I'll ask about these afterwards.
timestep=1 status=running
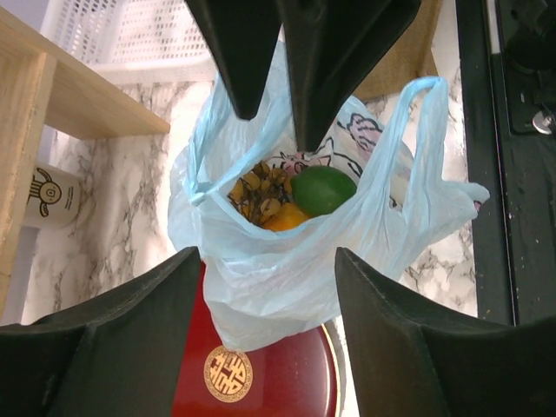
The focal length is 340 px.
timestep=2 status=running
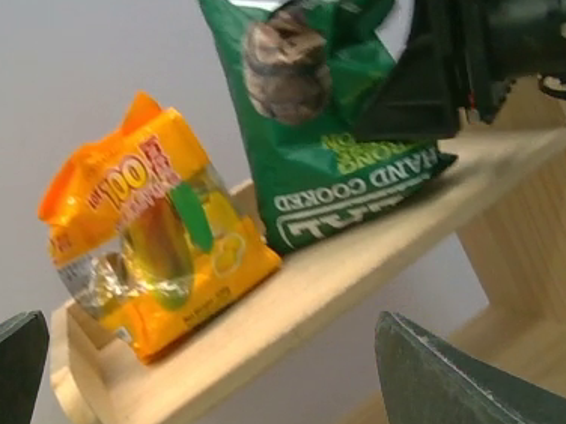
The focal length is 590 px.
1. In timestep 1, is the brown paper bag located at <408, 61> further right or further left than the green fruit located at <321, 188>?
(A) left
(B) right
B
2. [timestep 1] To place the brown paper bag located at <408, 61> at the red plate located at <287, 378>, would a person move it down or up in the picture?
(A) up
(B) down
B
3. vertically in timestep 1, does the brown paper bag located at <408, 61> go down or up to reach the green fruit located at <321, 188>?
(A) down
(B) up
A
